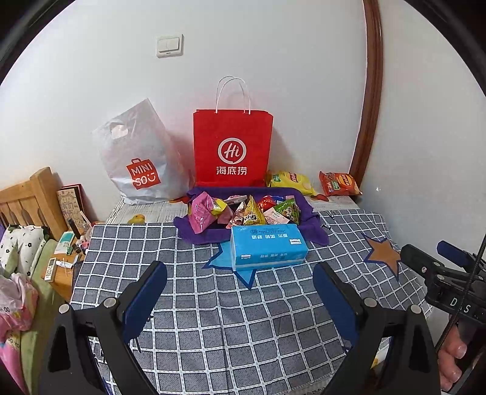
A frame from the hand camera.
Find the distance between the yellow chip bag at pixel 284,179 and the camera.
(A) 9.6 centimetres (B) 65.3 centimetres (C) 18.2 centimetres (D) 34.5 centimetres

B

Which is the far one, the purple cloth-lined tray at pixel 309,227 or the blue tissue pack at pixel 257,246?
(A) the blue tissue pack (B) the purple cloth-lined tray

B

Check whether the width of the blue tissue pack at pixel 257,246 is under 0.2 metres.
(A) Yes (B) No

A

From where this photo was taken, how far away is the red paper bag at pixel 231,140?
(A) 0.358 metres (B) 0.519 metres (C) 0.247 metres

B

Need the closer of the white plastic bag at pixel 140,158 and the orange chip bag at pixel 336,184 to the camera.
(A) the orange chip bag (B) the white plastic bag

B

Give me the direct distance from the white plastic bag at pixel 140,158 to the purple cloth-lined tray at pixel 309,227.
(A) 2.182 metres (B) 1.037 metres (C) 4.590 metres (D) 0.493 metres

D

